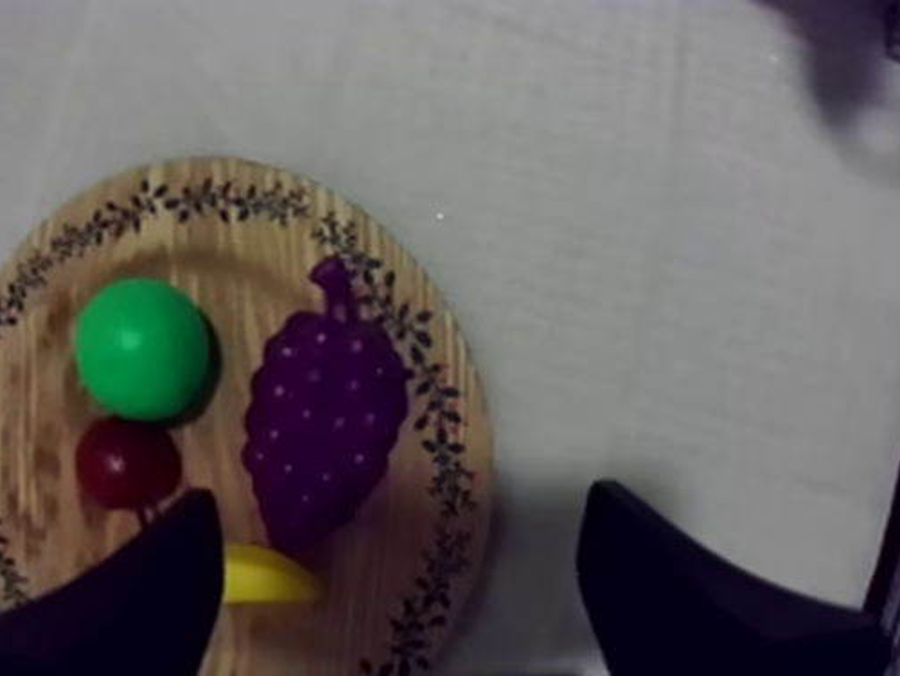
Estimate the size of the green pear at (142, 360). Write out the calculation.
Actual span ≈ 6.7 cm
Opposite edges: (142, 277), (142, 419)
Apparent span = 419 - 277 = 142 px
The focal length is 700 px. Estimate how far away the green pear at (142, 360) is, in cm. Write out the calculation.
Depth = focal length * actual span / apparent span = 700 * 6.7 / 142 = 33.0 cm
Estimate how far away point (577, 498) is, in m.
0.316
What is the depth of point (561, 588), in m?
0.314
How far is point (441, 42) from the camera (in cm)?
34.6
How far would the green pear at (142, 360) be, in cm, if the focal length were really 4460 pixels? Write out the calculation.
Depth = focal length * actual span / apparent span = 4460 * 6.7 / 142 = 210.4 cm
